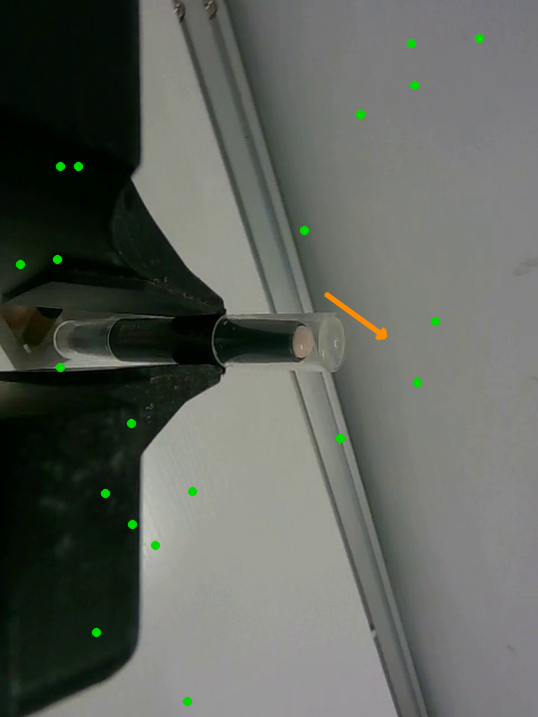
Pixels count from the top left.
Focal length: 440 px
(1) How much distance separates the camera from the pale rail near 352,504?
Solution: roughly 510 millimetres
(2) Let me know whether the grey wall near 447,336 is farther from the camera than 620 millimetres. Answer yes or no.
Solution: no
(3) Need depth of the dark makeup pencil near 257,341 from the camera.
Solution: roughly 134 millimetres
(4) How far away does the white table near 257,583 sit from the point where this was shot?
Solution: roughly 448 millimetres
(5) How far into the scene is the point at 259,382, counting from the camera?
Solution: roughly 418 millimetres
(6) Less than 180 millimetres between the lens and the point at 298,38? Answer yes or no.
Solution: no
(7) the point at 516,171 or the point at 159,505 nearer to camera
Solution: the point at 516,171
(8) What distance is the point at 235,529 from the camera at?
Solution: roughly 428 millimetres
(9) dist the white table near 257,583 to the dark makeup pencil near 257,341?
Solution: roughly 391 millimetres
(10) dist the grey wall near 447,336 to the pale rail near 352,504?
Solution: roughly 255 millimetres
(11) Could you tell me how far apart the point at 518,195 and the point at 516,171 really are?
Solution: roughly 13 millimetres
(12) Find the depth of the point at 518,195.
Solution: roughly 255 millimetres
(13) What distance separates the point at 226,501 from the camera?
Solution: roughly 419 millimetres
